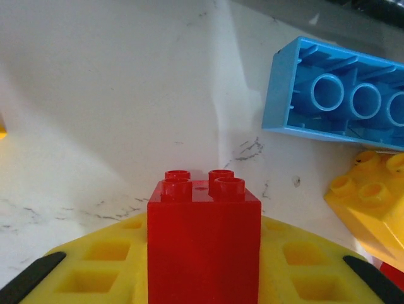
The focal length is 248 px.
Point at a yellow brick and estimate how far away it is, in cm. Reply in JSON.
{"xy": [372, 202], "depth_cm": 9.0}
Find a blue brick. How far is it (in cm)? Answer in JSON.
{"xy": [341, 104], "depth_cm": 9.2}
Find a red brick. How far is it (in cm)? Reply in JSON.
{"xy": [203, 250], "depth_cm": 6.4}
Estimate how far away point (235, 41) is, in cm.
10.3
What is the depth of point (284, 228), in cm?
7.9
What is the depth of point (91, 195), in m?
0.10
